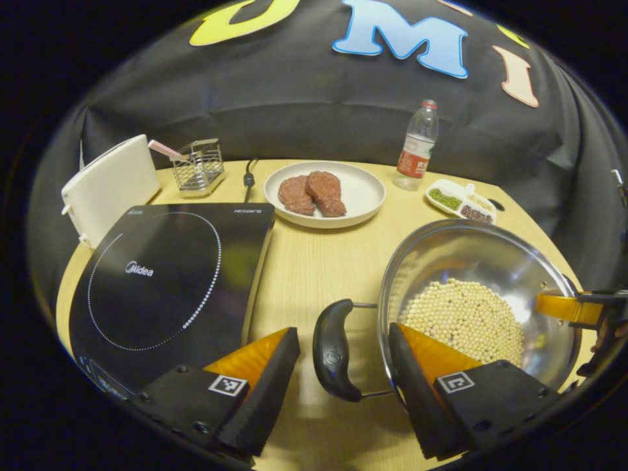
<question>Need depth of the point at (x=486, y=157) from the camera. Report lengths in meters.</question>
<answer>The point at (x=486, y=157) sits about 0.429 meters away.</answer>
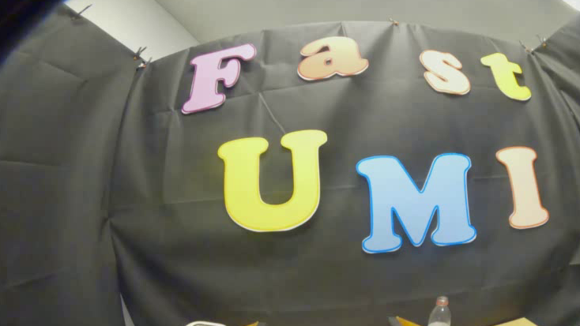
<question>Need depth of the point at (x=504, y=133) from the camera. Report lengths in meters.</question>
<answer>The point at (x=504, y=133) sits about 0.646 meters away.</answer>
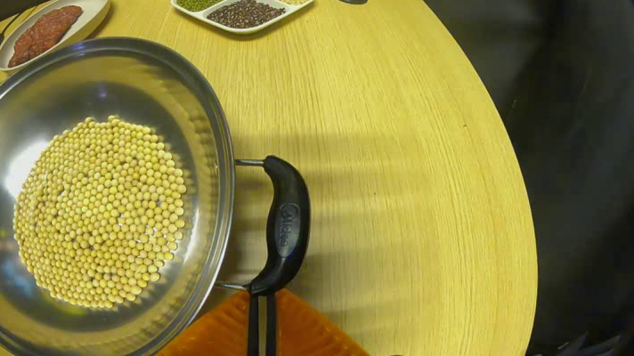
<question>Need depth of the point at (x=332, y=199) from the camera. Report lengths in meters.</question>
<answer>The point at (x=332, y=199) sits about 0.216 meters away.</answer>
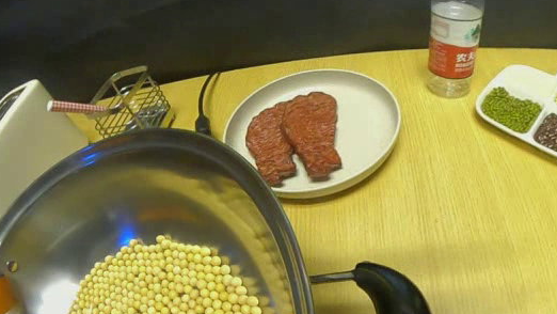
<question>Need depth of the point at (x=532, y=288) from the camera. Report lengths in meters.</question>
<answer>The point at (x=532, y=288) sits about 0.211 meters away.</answer>
